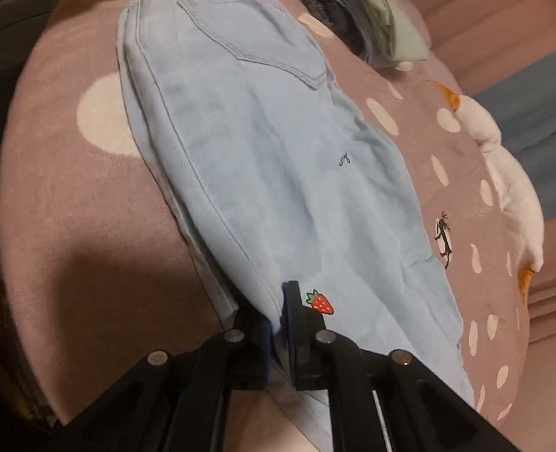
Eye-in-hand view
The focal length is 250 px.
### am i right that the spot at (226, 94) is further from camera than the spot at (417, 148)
No

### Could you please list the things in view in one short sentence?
In view are a light blue denim garment, a spotted brownish-pink cloth, a white plush-looking item with orange parts, some folded fabrics, and a black gripper.

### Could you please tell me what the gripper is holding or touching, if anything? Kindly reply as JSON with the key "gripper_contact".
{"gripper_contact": "light blue denim garment"}

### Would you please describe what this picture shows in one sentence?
A black gripper is at a light blue denim garment with a small strawberry design, which is spread over a brownish-pink fabric surface with pale spots.

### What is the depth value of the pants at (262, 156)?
12.2 cm

